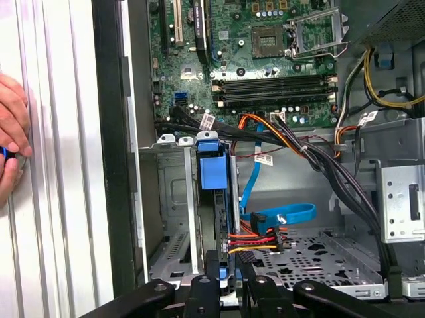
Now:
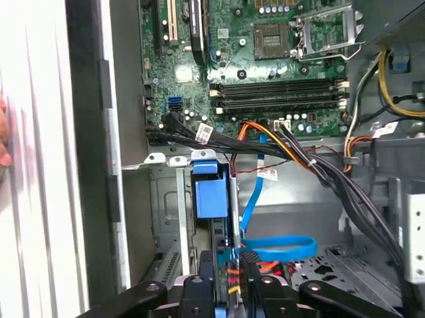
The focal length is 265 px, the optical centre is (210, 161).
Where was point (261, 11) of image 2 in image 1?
[258, 15]
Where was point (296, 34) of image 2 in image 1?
[290, 35]
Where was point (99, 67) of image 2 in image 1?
[121, 62]
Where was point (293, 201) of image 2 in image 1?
[287, 187]
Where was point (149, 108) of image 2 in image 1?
[157, 102]
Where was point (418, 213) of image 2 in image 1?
[389, 183]
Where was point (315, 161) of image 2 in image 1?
[306, 147]
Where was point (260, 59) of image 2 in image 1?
[257, 58]
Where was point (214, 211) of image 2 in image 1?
[216, 184]
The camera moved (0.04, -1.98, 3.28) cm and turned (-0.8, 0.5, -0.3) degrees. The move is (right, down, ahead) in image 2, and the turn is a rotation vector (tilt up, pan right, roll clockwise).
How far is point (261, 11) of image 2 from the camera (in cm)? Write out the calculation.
Same point in image 1: (258, 15)
Lens distortion: small
With the camera's turn undone = (258, 15) rotated by (0.8, -0.5, 0.3) degrees = (257, 11)
Disparity in x = 257 - 261 = -4 px, too small to triangulate
Depth by eye ≈ 31.3 cm
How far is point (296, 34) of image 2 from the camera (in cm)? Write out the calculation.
Same point in image 1: (290, 35)
Lens distortion: small
With the camera's turn undone = (290, 35) rotated by (0.8, -0.5, 0.3) degrees = (289, 31)
Disparity in x = 289 - 296 = -7 px, too small to triangulate
Depth by eye ≈ 31.4 cm
